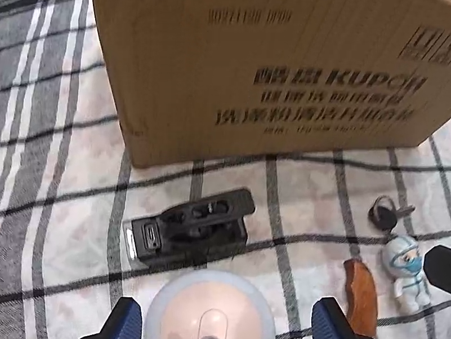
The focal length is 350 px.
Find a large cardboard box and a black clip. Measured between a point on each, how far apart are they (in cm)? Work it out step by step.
Large cardboard box: at (266, 14), depth ≈ 11.7 cm
Black clip: at (206, 228), depth ≈ 18.8 cm
Difference across the image ≈ 8.8 cm
Depth difference = 18.8 − 11.7 = 7.1 cm
Total distance = √(difference across the image² + depth difference²) = √(8.8² + 7.1²) = 11.3 cm
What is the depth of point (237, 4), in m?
0.111
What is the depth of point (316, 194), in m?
0.237
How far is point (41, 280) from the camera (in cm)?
19.6
